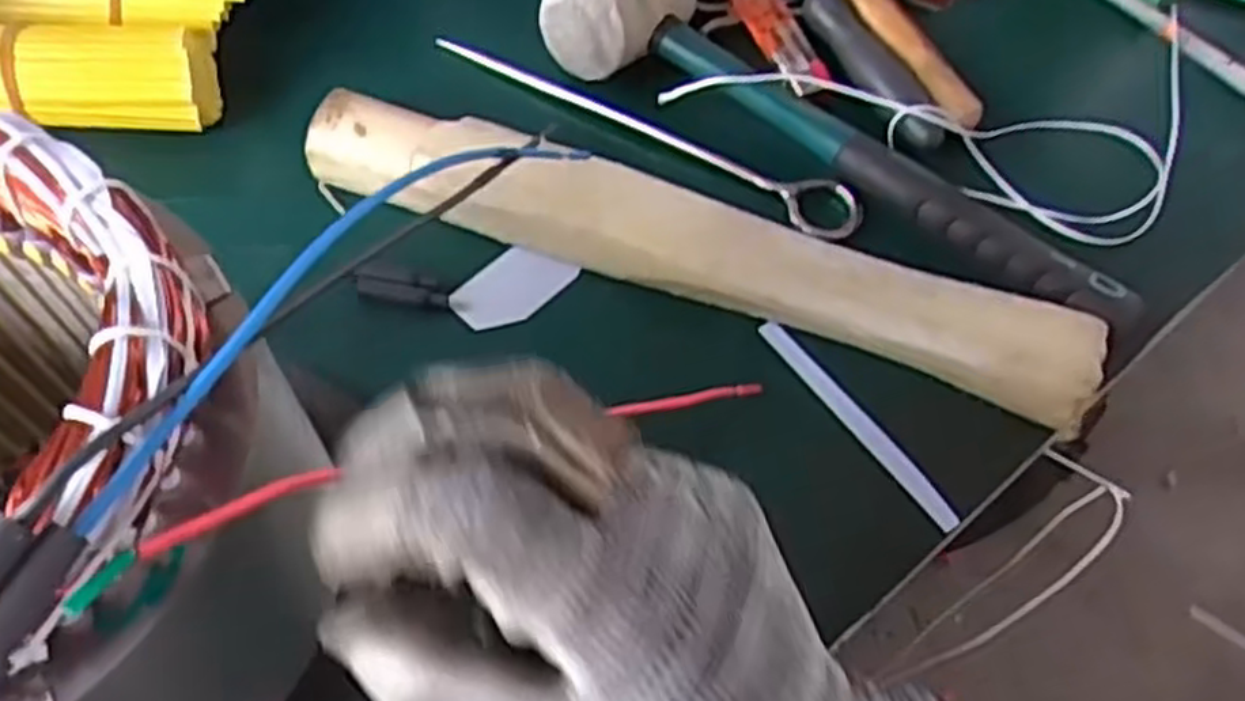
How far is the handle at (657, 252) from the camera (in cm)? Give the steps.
Edge pixels: (314, 111), (1102, 385)
Physical size ≈ 34.5 cm
Apparent size = √((1102 - 314)² + (385 - 111)²) = 834 px
Focal length ≈ 1000 px
Distance from the camera = focal length · physical size / apparent size = 1000 · 34.5 / 834 = 41.4 cm
